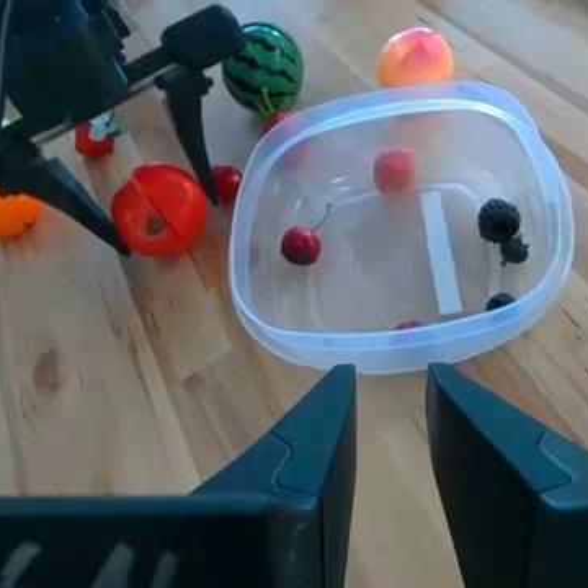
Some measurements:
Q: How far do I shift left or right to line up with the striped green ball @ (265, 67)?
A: 7.2 cm to the left
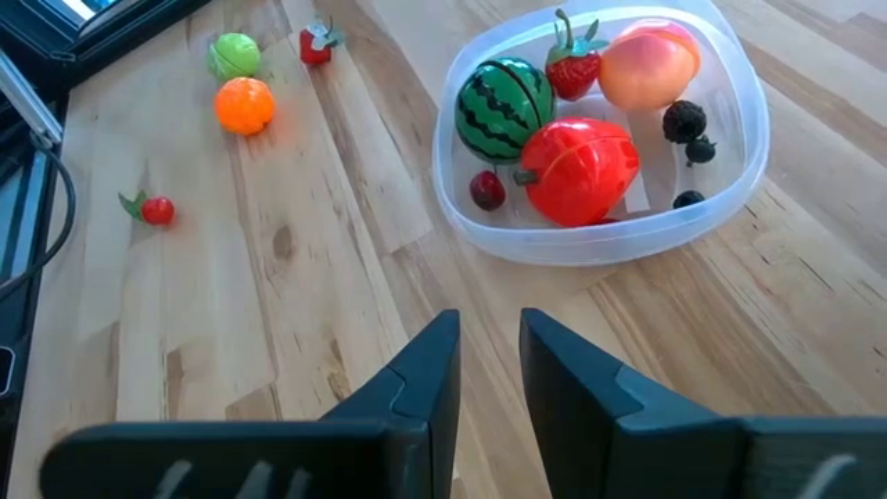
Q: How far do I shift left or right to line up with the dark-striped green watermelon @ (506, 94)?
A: 2.3 cm to the right
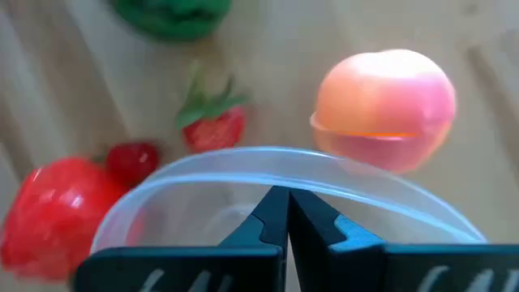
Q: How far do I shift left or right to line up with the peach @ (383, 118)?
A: 3.7 cm to the right
